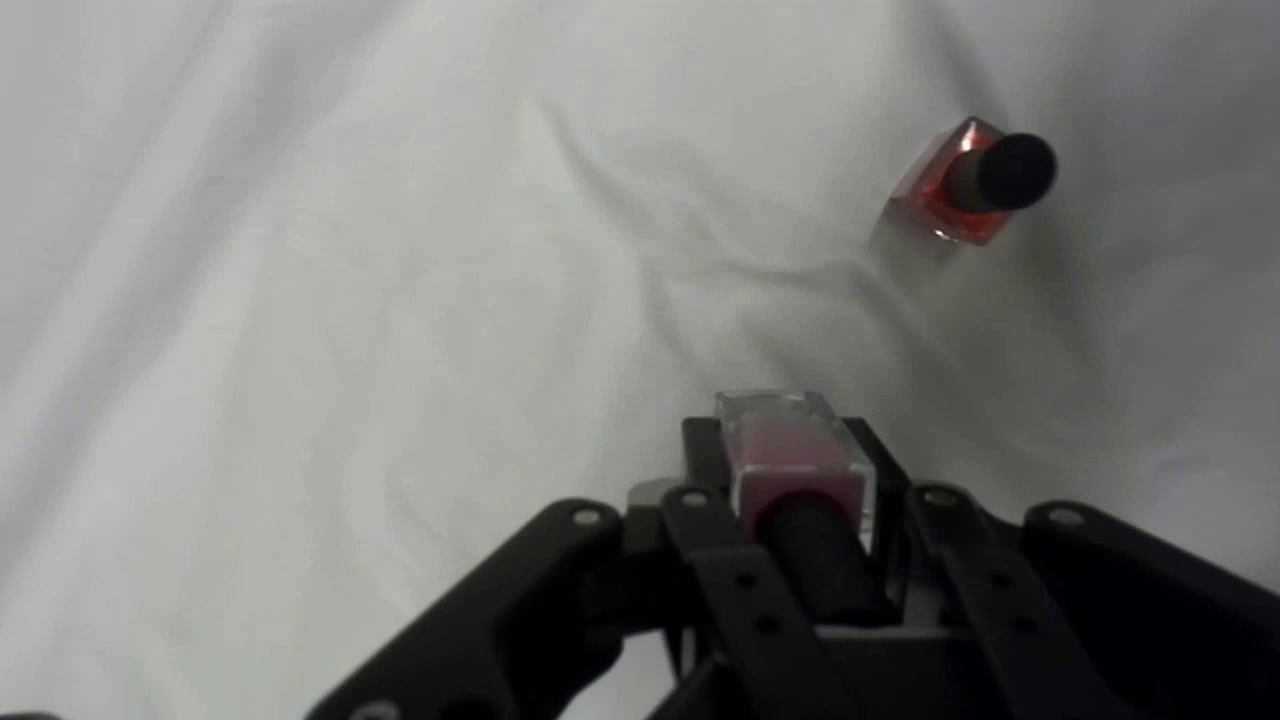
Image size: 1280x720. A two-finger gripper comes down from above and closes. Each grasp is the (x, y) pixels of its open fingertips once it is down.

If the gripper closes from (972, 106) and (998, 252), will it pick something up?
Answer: Yes

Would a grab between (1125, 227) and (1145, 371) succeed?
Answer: No

